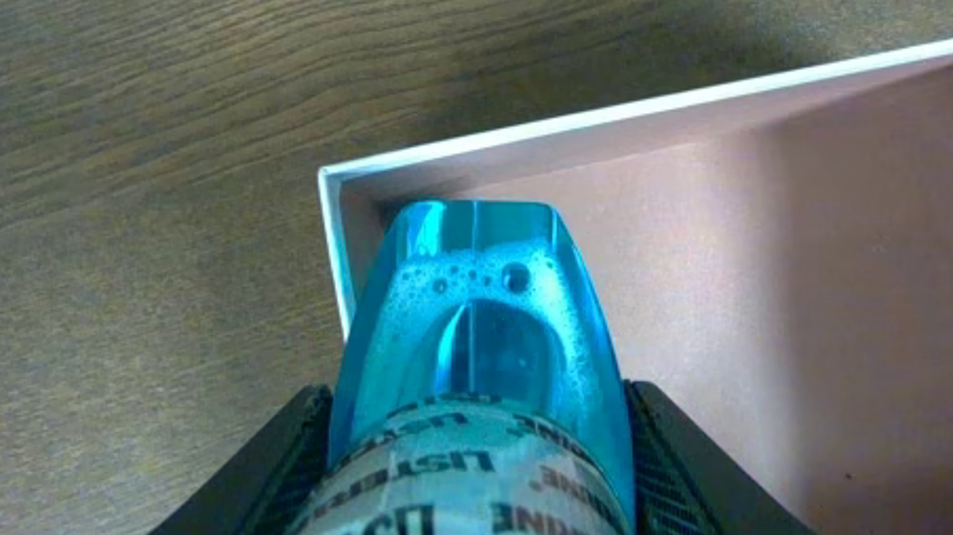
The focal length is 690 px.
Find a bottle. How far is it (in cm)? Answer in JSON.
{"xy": [481, 468], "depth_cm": 6.6}
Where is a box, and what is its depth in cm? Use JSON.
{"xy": [861, 222], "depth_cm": 23.9}
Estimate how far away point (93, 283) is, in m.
0.235
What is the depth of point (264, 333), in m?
0.233
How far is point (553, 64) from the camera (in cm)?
24.6
